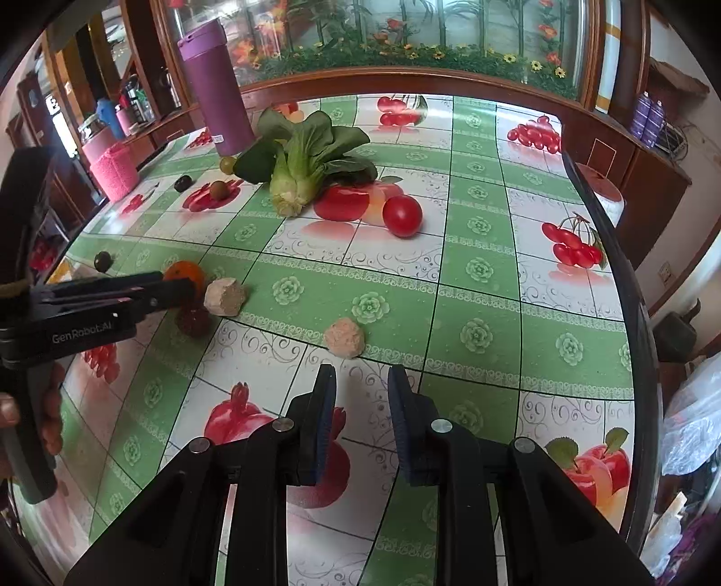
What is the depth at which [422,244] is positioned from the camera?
0.197 meters

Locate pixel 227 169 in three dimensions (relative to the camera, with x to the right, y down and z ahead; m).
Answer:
(-0.165, -0.165, 0.293)

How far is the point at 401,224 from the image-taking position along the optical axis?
0.188 meters

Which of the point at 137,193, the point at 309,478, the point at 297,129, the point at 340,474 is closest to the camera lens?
the point at 309,478

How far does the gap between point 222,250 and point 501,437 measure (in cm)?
24.4

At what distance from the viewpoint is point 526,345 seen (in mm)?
144

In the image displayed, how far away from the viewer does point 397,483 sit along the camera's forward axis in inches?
4.42

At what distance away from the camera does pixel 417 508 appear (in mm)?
104

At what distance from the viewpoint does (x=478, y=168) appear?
25.3 centimetres

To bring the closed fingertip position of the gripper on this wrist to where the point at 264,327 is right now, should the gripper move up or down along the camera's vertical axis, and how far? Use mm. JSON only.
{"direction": "up", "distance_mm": 19}

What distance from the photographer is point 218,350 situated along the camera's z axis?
0.163 m

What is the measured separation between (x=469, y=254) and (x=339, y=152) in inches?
6.05

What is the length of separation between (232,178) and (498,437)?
1.199 feet

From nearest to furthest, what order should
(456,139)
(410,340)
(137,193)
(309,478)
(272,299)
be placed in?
(309,478) → (410,340) → (272,299) → (456,139) → (137,193)

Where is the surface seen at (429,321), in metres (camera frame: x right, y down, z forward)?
(0.042, 0.012, 0.161)

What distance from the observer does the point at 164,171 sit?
1.223ft

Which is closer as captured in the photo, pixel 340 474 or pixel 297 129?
pixel 340 474

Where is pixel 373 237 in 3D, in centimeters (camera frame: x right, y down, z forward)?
(1.1, -4.7, 20.5)

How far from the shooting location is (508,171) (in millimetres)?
248

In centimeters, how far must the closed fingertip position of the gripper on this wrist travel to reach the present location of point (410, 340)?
4.2

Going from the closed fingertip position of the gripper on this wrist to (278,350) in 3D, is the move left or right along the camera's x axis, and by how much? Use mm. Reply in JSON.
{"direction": "left", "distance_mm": 49}

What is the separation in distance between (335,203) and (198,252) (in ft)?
0.439

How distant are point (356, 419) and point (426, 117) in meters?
0.360

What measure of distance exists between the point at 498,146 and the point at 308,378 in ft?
1.103

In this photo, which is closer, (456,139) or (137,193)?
(456,139)

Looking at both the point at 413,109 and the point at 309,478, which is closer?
the point at 309,478

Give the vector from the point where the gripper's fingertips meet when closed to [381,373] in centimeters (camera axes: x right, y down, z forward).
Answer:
(1.1, 0.3, 1.7)
